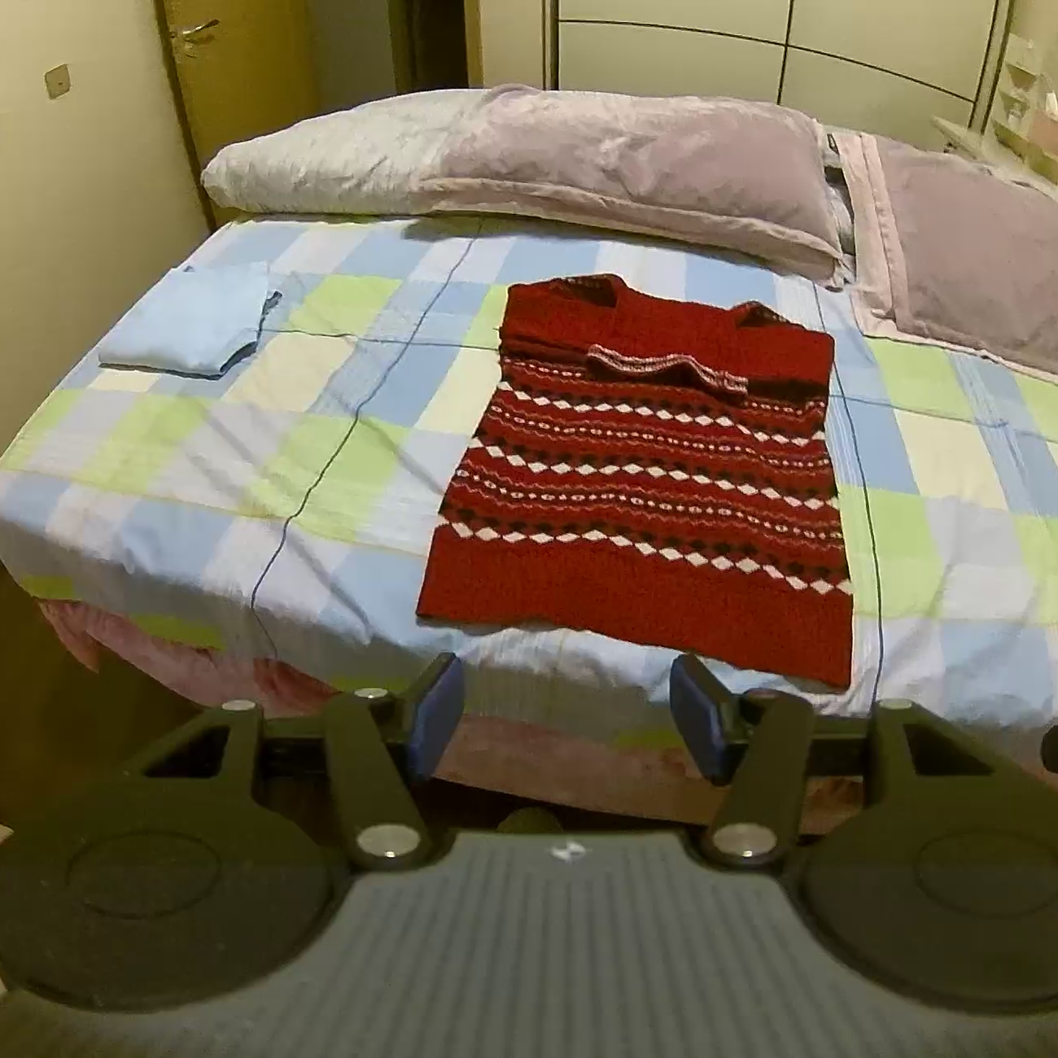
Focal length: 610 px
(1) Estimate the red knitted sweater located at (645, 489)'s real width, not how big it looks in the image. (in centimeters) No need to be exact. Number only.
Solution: 39
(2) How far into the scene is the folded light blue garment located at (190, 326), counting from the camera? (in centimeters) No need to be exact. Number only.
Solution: 73
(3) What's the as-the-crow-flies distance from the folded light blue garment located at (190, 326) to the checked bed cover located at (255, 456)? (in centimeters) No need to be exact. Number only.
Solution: 32
